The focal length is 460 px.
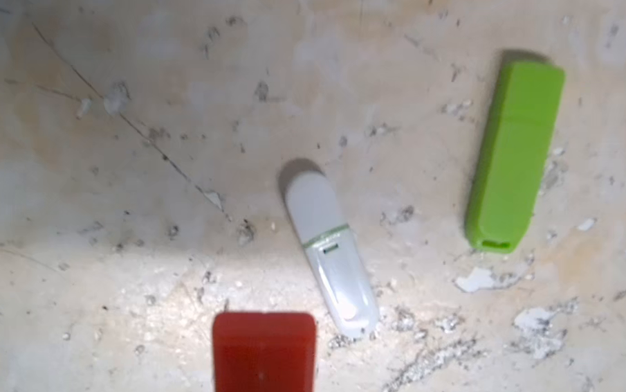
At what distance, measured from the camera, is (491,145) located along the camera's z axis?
0.159m

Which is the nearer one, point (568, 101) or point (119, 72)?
point (119, 72)

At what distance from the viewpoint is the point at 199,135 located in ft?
0.498

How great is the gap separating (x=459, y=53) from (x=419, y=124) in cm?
2.4

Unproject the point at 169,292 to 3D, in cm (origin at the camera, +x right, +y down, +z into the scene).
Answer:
(-5.1, 3.2, 15.9)

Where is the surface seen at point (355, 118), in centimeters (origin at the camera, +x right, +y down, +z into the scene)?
(1.3, -2.4, 15.8)

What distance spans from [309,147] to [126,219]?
6.6 cm

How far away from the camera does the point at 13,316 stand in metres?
0.152

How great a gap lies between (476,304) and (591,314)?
0.152ft

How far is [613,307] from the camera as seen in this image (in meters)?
0.185

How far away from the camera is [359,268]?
160 mm

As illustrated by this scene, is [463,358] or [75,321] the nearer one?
[75,321]

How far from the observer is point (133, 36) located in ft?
0.472

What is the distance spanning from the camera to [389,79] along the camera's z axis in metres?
0.158

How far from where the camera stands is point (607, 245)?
0.590ft

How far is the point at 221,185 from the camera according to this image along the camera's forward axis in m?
0.155

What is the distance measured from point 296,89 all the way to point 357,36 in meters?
0.025

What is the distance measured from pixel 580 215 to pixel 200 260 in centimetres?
13.8

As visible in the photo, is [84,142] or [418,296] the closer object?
[84,142]

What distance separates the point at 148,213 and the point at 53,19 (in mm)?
62

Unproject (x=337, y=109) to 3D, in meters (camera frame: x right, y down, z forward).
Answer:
(0.007, -0.026, 0.157)
